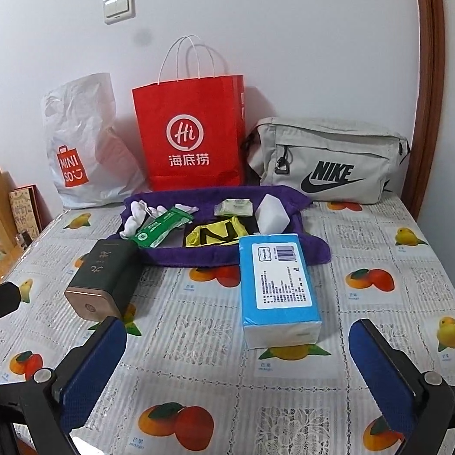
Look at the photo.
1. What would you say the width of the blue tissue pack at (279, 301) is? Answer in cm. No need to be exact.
9 cm
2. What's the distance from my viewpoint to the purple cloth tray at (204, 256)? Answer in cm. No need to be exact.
41 cm
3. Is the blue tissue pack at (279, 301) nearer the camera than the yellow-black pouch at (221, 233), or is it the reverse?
the blue tissue pack
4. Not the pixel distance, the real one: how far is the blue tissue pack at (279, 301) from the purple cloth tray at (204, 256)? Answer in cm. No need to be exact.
16 cm
